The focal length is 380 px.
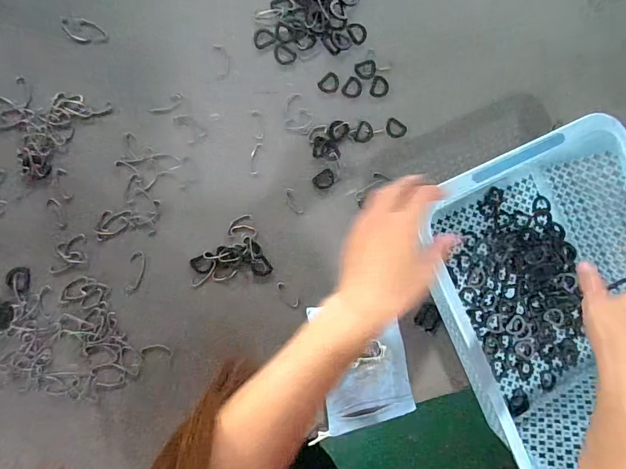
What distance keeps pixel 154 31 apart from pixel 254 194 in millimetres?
238

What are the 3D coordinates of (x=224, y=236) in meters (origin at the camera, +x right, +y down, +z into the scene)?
(-0.112, 0.003, 0.484)

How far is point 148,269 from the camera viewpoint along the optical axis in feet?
1.553

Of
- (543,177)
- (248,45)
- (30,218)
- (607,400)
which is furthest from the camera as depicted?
(543,177)

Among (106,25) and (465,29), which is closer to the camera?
(106,25)

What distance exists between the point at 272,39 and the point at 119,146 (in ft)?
0.786

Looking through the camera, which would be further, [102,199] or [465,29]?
[465,29]

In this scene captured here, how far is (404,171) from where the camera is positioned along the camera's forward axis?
533mm

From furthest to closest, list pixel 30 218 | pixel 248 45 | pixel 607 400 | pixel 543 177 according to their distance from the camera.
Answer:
pixel 543 177 > pixel 248 45 > pixel 30 218 > pixel 607 400

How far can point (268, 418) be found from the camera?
253 millimetres

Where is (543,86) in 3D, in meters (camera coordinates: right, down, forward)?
(0.355, -0.229, 0.585)

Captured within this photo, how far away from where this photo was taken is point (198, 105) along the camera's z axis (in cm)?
48.7

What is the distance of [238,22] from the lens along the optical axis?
499 millimetres

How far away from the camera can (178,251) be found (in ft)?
1.562

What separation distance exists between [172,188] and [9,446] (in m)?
0.348

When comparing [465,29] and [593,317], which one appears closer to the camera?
[593,317]

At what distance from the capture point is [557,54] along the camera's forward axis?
592 millimetres

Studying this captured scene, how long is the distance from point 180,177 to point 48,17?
245mm

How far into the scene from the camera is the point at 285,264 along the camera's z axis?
499 millimetres

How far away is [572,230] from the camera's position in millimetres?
554

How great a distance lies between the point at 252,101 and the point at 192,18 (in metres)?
0.128

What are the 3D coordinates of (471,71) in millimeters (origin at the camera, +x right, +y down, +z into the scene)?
(230, -237, 553)

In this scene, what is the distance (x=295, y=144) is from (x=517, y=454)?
1.477 ft
